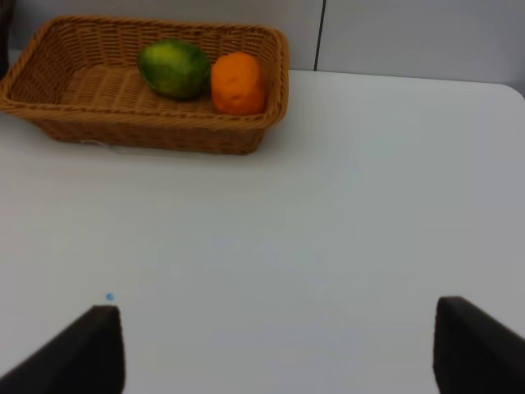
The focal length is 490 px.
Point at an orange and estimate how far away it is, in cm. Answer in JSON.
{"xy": [239, 84], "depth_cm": 52.2}
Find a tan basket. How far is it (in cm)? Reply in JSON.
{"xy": [139, 132], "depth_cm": 52.0}
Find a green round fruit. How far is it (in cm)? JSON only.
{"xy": [173, 68], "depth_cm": 55.0}
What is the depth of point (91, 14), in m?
0.624
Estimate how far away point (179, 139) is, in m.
0.529
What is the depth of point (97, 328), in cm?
10.3
